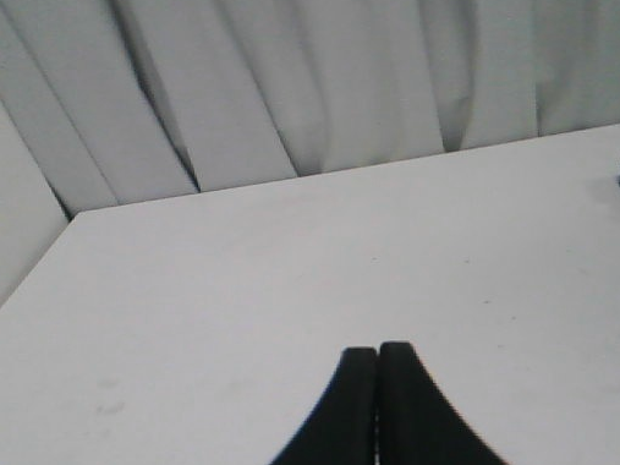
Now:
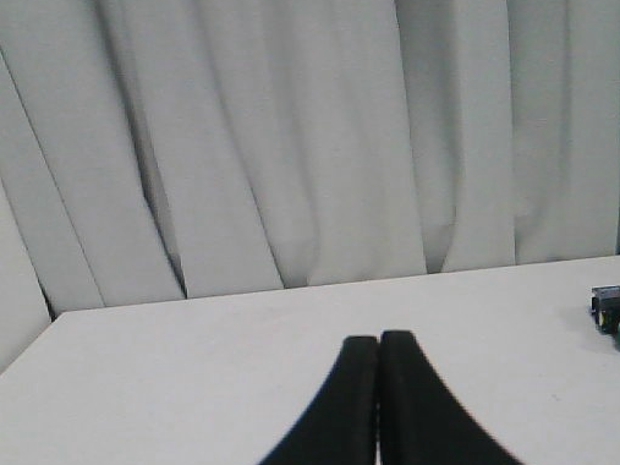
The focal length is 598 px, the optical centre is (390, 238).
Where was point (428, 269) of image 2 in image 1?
[446, 147]
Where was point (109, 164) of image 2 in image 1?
[99, 55]
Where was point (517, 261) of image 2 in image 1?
[540, 131]
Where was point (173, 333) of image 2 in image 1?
[190, 229]
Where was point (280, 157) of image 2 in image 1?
[280, 34]
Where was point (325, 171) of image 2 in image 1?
[330, 48]
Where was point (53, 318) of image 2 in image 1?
[69, 219]
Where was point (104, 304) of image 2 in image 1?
[118, 201]
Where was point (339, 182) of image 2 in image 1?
[346, 59]
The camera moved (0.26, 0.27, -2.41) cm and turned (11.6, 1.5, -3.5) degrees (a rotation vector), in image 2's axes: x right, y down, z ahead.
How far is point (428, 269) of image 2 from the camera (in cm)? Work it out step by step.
Match in image 1: (446, 147)
Lens distortion: small
With the camera's turn undone = (446, 147) rotated by (-11.6, -1.5, 3.5) degrees = (431, 272)
Parallax in x = 431 - 428 = 3 px, too small to triangulate
Depth by eye ≈ 70.7 cm
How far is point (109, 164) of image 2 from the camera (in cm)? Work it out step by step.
Match in image 1: (99, 55)
Lens distortion: small
With the camera's turn undone = (99, 55) rotated by (-11.6, -1.5, 3.5) degrees = (100, 163)
Parallax in x = 100 - 109 = -9 px, too small to triangulate
Depth by eye ≈ 62.0 cm
